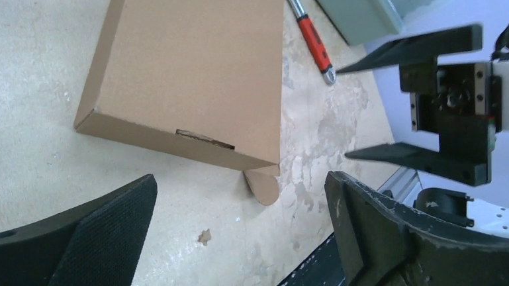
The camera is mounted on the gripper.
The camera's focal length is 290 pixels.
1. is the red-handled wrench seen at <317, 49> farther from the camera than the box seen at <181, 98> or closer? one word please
farther
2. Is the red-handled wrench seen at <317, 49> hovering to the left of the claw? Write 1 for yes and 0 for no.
0
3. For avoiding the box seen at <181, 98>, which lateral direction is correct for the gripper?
right
